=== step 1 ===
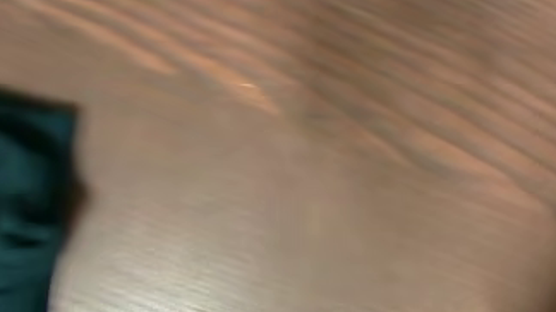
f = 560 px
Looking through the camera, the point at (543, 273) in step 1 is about 11.8 in away.
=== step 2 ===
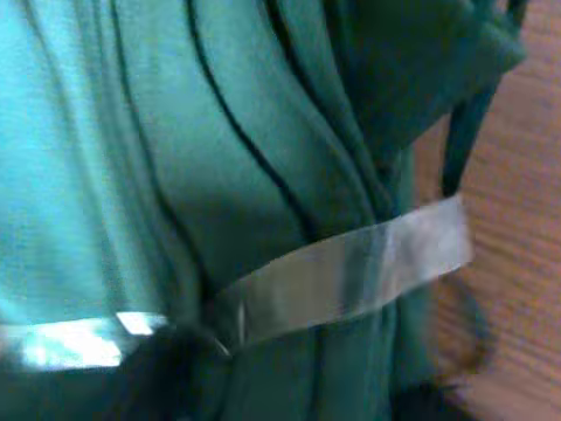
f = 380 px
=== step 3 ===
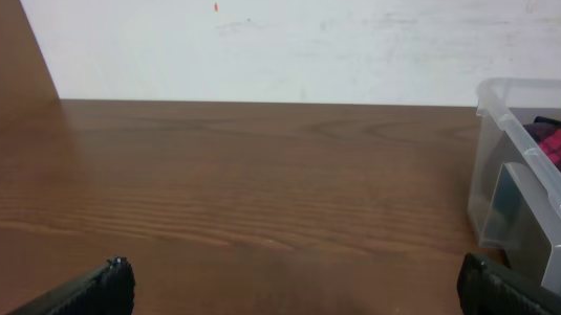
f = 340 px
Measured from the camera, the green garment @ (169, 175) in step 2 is 4.2 in away.
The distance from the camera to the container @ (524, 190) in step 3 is 8.9 in.
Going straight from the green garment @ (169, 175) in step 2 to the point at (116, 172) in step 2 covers 0.7 in.
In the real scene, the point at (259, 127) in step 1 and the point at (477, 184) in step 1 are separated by 4.9 in, point to point.
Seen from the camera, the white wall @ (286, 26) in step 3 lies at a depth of 21.6 in.
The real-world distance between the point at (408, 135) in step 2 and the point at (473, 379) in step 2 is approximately 2.6 in.
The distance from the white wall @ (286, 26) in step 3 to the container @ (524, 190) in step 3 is 16.9 in.
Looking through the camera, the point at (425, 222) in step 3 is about 13.6 in away.
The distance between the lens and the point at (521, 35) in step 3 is 19.9 in.
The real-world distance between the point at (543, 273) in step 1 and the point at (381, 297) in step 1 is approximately 3.7 in.
